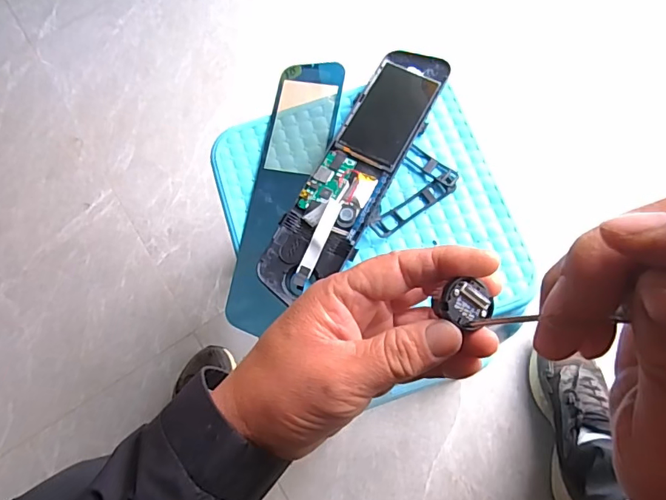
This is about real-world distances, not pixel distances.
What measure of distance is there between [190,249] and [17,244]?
14.10 inches

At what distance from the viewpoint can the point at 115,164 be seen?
3.242 ft

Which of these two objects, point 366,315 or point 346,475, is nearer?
point 366,315

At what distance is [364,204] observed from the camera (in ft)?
1.435

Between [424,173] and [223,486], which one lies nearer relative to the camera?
[223,486]

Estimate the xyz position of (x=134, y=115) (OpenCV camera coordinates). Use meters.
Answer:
(-0.431, -0.293, 1.017)

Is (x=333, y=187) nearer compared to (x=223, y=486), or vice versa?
(x=223, y=486)

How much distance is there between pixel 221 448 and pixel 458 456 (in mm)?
685

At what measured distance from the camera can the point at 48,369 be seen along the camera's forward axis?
889 mm

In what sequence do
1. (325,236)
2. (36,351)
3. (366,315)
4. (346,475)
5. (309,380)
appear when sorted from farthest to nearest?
(36,351) → (346,475) → (325,236) → (366,315) → (309,380)

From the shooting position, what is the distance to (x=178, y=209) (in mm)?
968

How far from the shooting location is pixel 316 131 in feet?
1.557

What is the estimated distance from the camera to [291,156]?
47.0 cm

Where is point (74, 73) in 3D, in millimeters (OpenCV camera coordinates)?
(-581, -398, 1051)

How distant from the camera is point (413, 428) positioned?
82.3 centimetres

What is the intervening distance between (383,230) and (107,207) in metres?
0.741

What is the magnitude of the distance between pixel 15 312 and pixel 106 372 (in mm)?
229

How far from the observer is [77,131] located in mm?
1016

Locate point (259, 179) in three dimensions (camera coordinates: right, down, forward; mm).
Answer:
(-73, -70, 464)

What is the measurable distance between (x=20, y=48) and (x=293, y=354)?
120.4 centimetres

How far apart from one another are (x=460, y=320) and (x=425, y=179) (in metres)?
0.250

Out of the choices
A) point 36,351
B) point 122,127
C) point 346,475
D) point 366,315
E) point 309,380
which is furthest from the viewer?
point 122,127

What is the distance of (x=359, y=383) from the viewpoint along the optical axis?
8.82 inches
